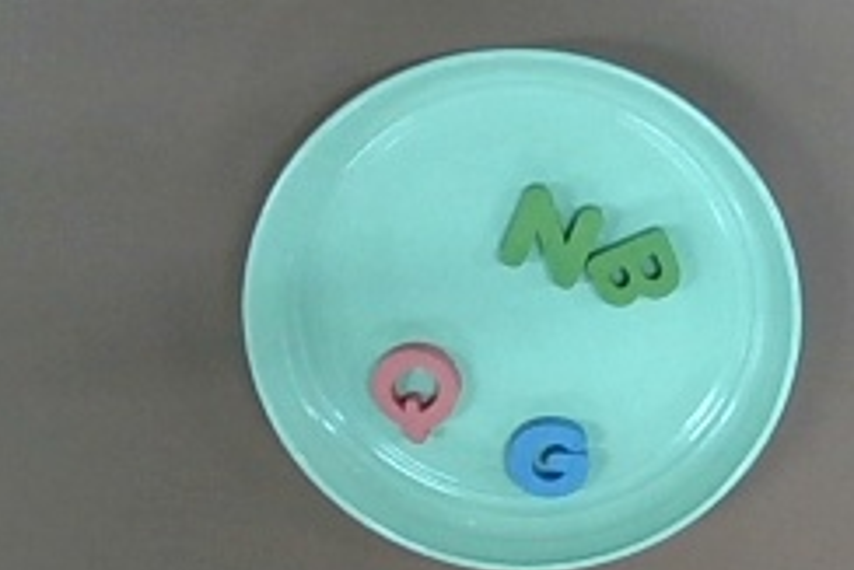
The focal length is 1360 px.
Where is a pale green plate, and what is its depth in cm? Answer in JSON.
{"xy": [383, 225], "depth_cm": 49.2}
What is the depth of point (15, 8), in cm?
47.1
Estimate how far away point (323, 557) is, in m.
0.542
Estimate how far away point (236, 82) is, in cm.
47.9
